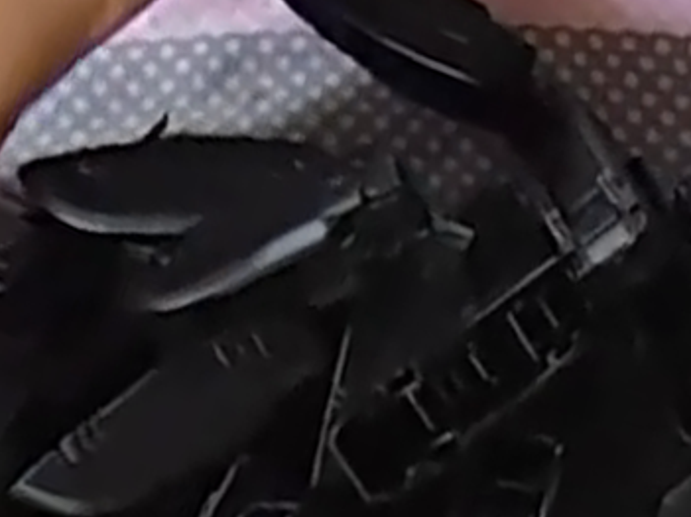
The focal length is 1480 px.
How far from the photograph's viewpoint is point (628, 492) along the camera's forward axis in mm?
252

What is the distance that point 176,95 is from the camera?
12.20 inches

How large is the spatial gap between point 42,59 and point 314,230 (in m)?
0.05

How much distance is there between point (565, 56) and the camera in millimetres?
299

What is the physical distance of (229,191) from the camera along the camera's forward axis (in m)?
0.26

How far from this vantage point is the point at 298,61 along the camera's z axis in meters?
0.31

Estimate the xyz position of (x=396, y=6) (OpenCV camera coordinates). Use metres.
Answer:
(0.010, -0.049, 0.291)

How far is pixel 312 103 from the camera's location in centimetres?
30.3

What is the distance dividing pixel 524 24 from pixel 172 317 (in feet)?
0.33

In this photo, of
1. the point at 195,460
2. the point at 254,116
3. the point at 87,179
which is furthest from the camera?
the point at 254,116

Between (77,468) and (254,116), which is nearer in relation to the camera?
(77,468)

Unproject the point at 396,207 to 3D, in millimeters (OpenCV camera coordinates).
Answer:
(9, -8, 246)

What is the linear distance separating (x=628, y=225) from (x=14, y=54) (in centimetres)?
10.1

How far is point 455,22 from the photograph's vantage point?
289 millimetres

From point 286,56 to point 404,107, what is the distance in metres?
0.03

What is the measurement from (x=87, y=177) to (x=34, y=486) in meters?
0.06

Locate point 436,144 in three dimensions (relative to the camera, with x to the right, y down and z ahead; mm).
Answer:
(18, -23, 297)

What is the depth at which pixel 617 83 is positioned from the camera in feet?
0.97

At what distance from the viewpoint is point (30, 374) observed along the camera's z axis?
0.868 feet

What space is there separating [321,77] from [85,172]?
0.188ft

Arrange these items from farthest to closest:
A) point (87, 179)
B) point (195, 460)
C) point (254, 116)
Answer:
point (254, 116)
point (87, 179)
point (195, 460)
